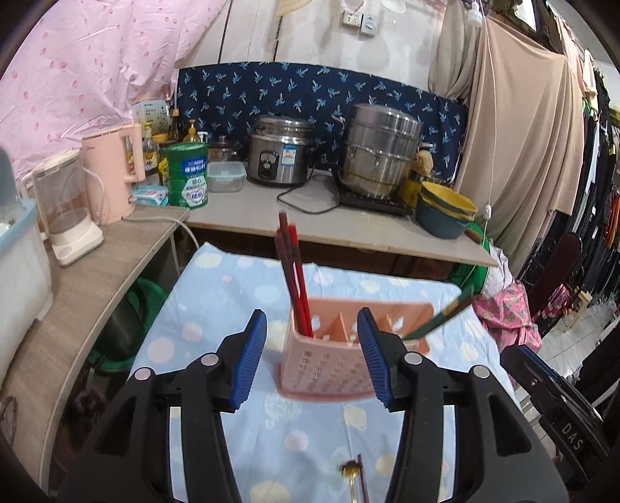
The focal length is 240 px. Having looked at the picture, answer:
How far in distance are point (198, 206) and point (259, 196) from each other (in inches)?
8.51

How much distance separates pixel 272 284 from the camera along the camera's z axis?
464 millimetres

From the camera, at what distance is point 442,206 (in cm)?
69.2

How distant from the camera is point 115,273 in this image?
33.7 cm

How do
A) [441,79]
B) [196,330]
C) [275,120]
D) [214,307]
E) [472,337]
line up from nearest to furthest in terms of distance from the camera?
[196,330] < [214,307] < [472,337] < [275,120] < [441,79]

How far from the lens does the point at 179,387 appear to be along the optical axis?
0.07 meters

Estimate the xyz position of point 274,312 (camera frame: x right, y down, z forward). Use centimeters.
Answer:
(-6.3, 10.8, 40.5)

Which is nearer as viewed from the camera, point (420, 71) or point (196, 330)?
point (196, 330)

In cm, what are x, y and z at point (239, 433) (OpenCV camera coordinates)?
(-8.9, 22.7, 22.3)

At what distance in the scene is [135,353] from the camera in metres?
0.48

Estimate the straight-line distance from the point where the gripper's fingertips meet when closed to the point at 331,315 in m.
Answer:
0.15

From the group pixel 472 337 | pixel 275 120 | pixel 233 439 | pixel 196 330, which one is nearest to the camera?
pixel 233 439

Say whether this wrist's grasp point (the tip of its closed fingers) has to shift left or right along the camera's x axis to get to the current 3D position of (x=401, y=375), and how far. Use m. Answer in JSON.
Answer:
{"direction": "right", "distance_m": 0.032}

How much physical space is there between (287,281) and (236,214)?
0.48 m

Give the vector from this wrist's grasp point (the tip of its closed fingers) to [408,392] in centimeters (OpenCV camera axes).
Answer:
(3.3, 1.2, -6.7)

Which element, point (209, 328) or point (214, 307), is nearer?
point (209, 328)

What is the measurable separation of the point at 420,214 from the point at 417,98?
24.03 inches

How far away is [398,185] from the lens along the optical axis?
791 mm

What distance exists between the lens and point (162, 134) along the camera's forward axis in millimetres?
803

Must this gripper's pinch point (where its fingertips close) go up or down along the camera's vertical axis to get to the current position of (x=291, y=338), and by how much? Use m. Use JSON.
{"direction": "down", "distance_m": 0.049}

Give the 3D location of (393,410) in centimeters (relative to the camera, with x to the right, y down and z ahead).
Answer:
(2.8, 5.4, 6.4)

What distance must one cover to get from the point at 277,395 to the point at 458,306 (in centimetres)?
25.2

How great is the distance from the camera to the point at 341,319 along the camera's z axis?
0.882 feet

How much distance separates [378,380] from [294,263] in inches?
6.27

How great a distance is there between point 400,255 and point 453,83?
93.7 centimetres

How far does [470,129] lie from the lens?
32.85 inches
